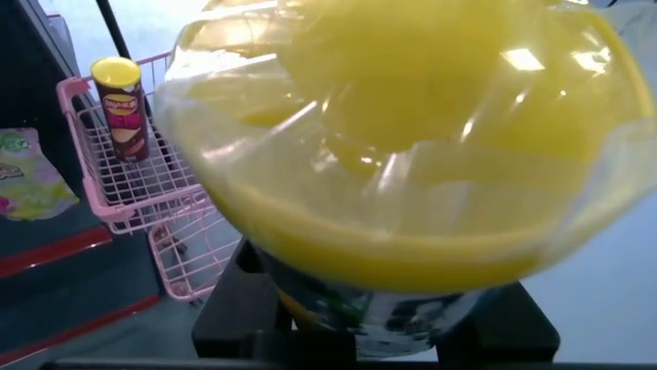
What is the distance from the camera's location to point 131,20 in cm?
174.9

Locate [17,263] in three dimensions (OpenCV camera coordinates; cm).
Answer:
(-61.2, 15.2, 67.3)

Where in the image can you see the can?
(412,154)

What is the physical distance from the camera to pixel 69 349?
0.984 metres

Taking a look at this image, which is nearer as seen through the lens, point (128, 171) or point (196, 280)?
point (128, 171)

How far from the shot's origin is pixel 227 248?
4.085 ft

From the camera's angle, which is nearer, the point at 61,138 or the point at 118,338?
the point at 61,138

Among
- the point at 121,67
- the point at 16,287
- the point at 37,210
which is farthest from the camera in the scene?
the point at 16,287

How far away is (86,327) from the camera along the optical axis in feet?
3.240

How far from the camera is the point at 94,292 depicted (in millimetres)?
1003

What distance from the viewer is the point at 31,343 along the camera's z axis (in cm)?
93.0

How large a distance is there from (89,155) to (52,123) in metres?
0.266

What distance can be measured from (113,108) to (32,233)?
338mm

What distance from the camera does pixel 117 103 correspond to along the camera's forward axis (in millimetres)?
566

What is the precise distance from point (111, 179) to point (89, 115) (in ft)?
0.455

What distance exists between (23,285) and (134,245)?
292mm

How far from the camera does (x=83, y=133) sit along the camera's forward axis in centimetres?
63.5

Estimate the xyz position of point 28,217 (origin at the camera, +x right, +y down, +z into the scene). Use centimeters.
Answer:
(-59.6, 6.2, 67.7)
